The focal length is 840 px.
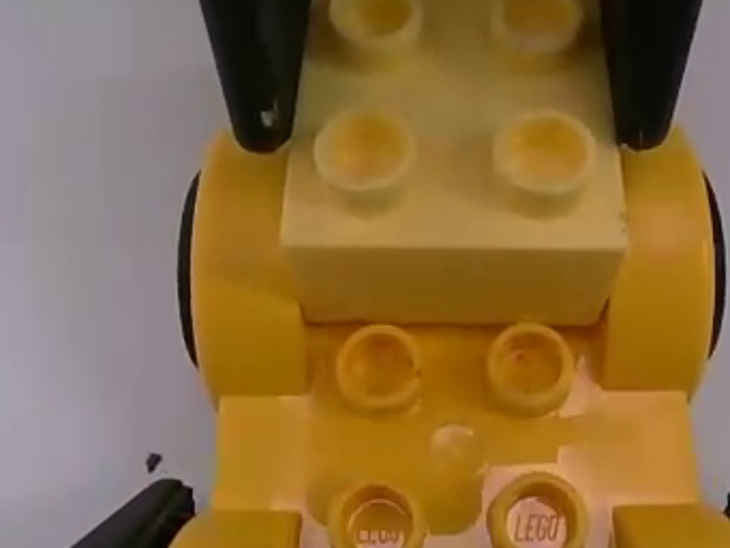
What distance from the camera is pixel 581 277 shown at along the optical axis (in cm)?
8.1

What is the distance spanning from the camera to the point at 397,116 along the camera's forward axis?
7.9 cm

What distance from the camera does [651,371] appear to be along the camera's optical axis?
0.089 metres

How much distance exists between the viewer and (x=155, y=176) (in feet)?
0.430

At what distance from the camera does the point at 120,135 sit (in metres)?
0.135

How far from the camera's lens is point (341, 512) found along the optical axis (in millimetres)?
84

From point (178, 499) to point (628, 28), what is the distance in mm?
66

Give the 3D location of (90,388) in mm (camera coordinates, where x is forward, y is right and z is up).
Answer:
(117, -36, -15)

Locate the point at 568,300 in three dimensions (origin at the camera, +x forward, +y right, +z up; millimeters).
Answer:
(85, 21, -3)

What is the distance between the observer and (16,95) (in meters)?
0.140

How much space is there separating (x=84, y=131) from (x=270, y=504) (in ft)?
0.244

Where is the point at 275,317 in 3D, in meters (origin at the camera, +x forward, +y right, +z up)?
(0.089, -0.009, -0.004)

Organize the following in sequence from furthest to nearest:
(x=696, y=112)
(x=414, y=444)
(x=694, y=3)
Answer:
(x=696, y=112) → (x=414, y=444) → (x=694, y=3)

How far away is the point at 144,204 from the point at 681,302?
8.0cm

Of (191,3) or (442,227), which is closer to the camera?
(442,227)

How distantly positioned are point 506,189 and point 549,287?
1.2 cm

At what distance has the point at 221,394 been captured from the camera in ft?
0.308

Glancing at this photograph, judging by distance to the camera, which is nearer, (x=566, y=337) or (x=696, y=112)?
(x=566, y=337)

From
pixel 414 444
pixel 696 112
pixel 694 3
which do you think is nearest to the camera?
pixel 694 3

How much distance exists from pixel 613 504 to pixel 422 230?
3.5cm

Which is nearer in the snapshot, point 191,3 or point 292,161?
point 292,161

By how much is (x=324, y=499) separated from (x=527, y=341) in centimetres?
2.7

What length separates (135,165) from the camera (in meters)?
0.132
